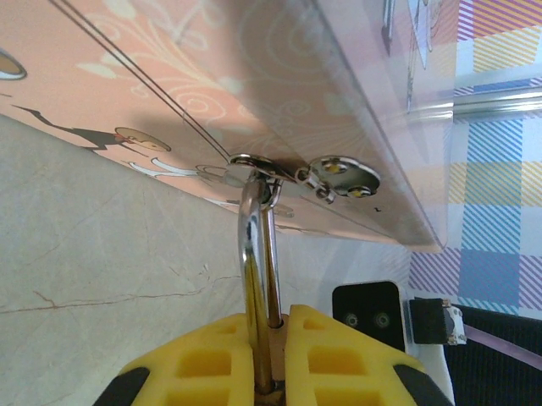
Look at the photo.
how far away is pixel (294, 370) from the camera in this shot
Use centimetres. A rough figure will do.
Looks like 6 cm.
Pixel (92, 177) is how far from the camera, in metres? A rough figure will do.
0.10 m.
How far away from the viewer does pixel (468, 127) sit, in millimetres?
Roughly 682 mm from the viewpoint.
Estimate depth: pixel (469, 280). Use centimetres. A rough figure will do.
59 cm or so.
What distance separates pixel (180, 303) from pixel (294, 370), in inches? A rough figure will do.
3 in or so.
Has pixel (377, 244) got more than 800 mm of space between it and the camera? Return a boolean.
false
